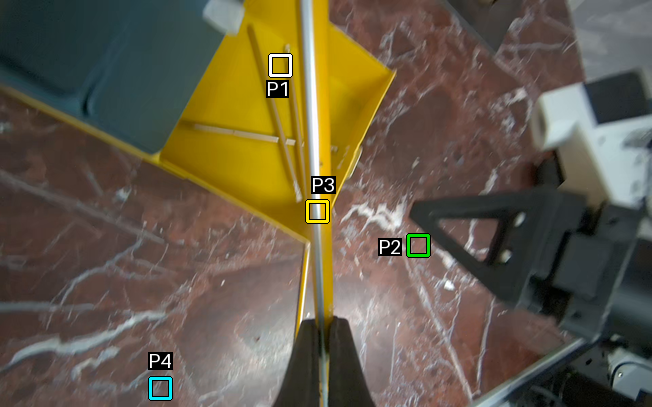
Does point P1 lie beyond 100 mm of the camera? yes
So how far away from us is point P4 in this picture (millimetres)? approx. 216 mm
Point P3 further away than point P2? no
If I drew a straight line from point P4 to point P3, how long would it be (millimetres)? approx. 264 mm
